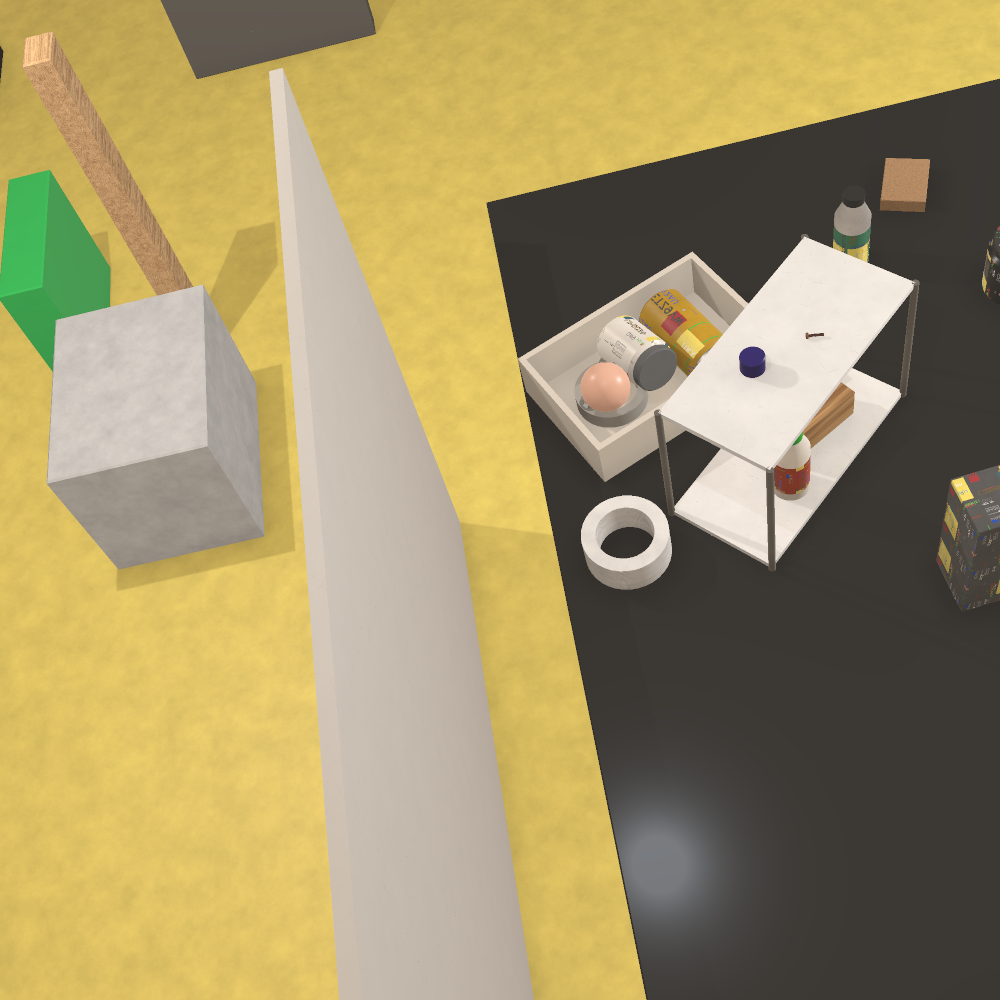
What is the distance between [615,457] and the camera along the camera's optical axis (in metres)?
1.790

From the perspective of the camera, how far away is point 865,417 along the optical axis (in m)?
1.789

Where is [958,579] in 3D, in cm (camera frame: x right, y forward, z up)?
(54.6, 159.5, -9.5)

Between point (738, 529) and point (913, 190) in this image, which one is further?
point (913, 190)

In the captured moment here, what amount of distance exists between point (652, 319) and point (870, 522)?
16.33 inches

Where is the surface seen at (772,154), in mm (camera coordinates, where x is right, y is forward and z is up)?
(425, 2090, 539)

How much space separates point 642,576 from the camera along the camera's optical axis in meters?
1.699

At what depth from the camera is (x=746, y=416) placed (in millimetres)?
1560

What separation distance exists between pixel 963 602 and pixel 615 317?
24.58 inches

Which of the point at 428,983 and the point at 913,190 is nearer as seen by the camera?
the point at 428,983

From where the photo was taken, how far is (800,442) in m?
1.658

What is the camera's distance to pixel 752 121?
341.4 cm

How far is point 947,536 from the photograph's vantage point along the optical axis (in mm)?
1588

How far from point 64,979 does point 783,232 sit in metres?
1.872

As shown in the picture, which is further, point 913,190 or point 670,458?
point 913,190

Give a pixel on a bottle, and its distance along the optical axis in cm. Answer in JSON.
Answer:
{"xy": [853, 224], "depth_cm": 184.8}

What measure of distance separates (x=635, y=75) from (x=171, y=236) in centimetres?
131.3

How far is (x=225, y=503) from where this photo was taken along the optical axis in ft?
9.384
